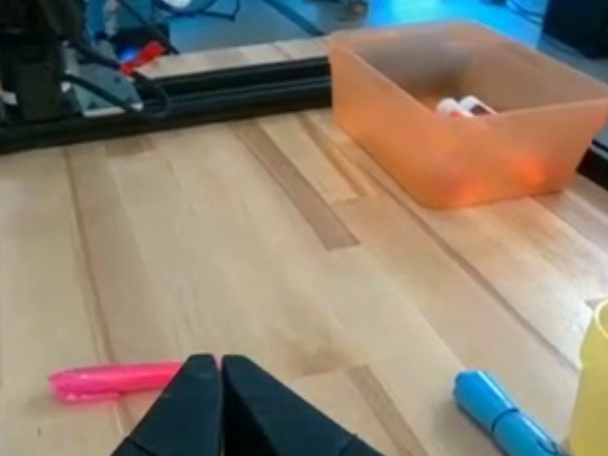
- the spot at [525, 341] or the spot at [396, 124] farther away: the spot at [396, 124]
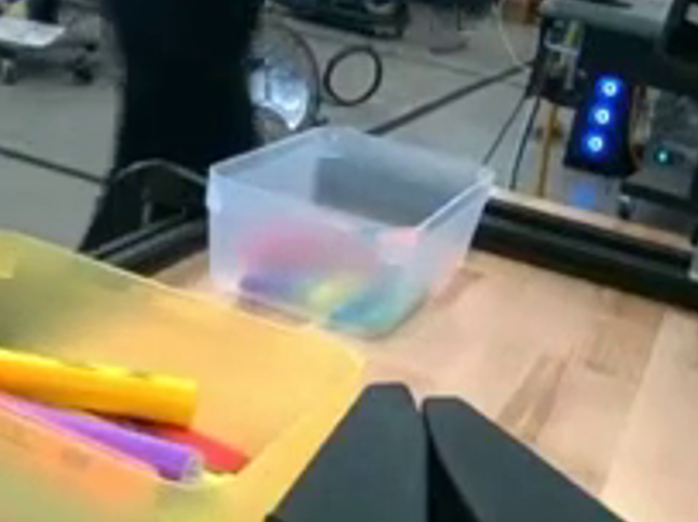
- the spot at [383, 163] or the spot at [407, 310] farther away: the spot at [383, 163]
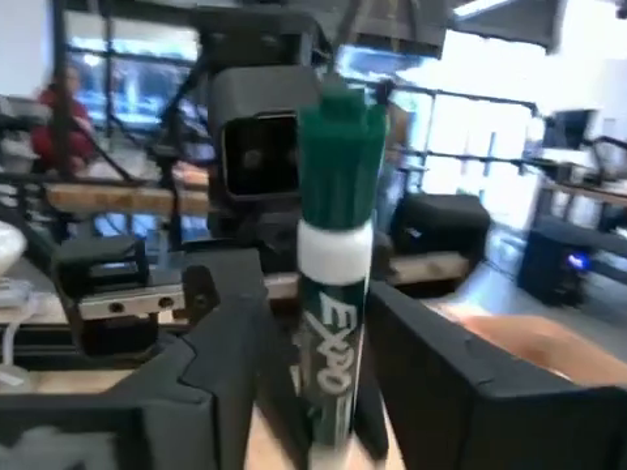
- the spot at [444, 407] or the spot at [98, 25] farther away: the spot at [98, 25]
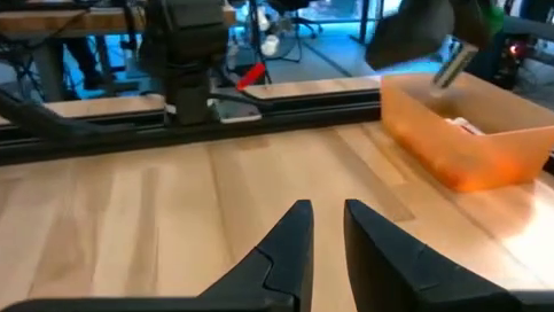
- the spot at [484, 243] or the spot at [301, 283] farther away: the spot at [484, 243]
